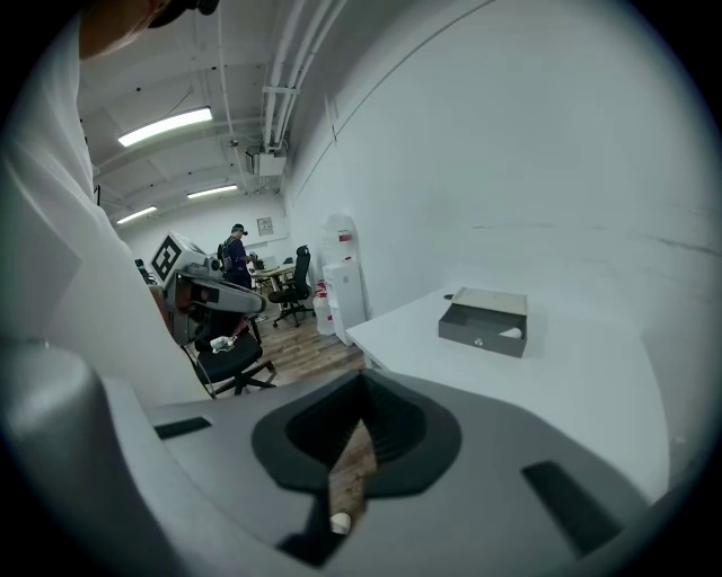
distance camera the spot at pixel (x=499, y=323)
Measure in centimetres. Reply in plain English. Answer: Measured from the camera, the spot at pixel (x=499, y=323) is 42.7 cm away.
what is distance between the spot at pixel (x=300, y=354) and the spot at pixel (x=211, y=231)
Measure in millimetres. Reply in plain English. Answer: The vector from the spot at pixel (x=300, y=354) to the spot at pixel (x=211, y=231) has a length of 3671 mm.
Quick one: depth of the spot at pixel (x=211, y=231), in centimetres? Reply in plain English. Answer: The z-distance from the camera to the spot at pixel (x=211, y=231) is 301.7 cm.
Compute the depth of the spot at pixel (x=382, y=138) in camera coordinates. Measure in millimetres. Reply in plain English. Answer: In this image, the depth of the spot at pixel (x=382, y=138) is roughly 830 mm.
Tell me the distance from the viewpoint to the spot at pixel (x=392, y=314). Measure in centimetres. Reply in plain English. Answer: The spot at pixel (x=392, y=314) is at a depth of 63.8 cm.
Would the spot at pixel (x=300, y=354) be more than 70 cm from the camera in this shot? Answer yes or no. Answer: yes
